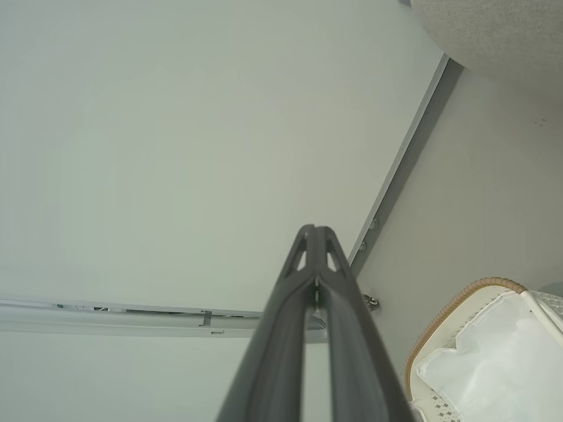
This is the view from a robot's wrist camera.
- Give me the range from the camera to the spot at pixel (0,267). Answer in mm.
- around 792 mm
- I'd like the distance from the camera to the spot at pixel (24,294). Answer in mm.
- around 848 mm
- Check which of the spot at pixel (450,344) and the spot at pixel (184,317) is farther from the camera.
- the spot at pixel (184,317)
- How far away does the spot at pixel (82,184) sit from the point where this was shot in mm?
- around 691 mm
- Give the depth of the spot at pixel (51,395) relative to the camera. Answer in mm.
- around 648 mm
